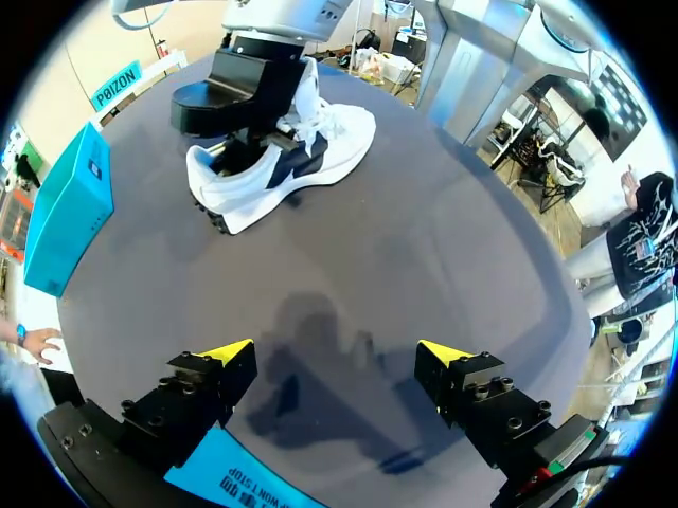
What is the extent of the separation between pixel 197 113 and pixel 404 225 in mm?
275

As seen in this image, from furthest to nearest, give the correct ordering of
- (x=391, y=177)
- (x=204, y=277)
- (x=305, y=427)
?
(x=391, y=177)
(x=204, y=277)
(x=305, y=427)

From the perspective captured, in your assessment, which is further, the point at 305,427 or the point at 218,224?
the point at 218,224

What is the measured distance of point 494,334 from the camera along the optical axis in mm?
257

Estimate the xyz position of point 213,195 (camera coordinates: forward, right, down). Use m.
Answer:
(0.214, -0.137, -0.071)

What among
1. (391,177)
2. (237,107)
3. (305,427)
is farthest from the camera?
(391,177)

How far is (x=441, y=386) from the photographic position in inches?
3.09

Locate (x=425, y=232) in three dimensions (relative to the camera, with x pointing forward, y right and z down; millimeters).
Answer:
(299, 125, -38)

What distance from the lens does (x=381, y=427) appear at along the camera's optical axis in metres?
0.213

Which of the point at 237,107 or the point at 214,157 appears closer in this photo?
the point at 237,107

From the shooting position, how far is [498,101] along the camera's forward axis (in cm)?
43.6

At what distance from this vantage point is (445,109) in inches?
22.02

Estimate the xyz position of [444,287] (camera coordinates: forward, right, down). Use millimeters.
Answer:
(275, 144, 38)

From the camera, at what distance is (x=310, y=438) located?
202 mm

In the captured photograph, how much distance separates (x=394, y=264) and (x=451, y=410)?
22.5cm

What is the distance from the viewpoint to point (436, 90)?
534mm

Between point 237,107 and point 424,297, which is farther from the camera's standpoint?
point 424,297

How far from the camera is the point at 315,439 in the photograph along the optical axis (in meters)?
0.202

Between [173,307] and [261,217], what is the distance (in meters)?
0.176

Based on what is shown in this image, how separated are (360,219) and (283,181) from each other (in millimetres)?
114

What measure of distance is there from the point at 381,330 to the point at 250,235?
205mm

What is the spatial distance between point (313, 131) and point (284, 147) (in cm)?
8.0

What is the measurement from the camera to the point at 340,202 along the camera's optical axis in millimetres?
303
